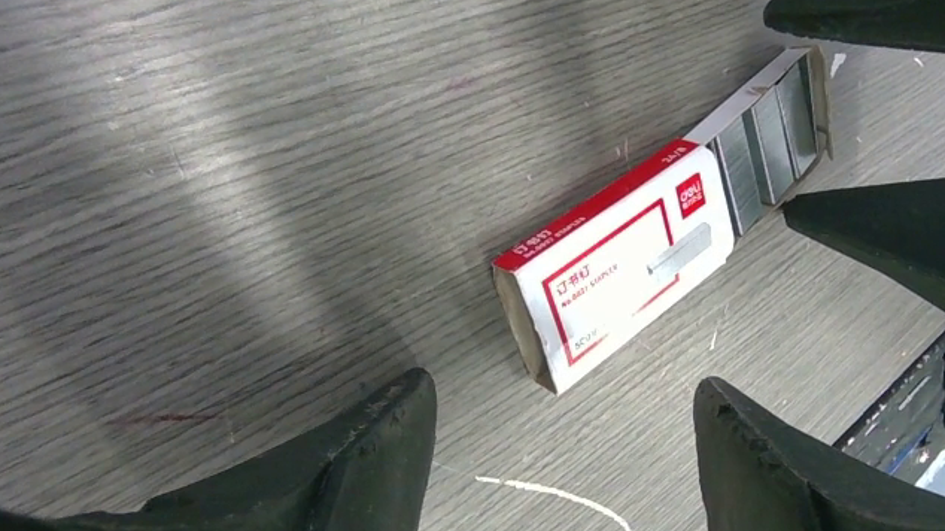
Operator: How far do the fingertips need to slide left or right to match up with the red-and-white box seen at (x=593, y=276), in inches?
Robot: right 0.3 inches
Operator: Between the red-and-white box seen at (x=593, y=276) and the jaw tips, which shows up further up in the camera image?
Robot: the red-and-white box seen at (x=593, y=276)
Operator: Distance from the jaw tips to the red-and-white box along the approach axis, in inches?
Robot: 1.0 inches
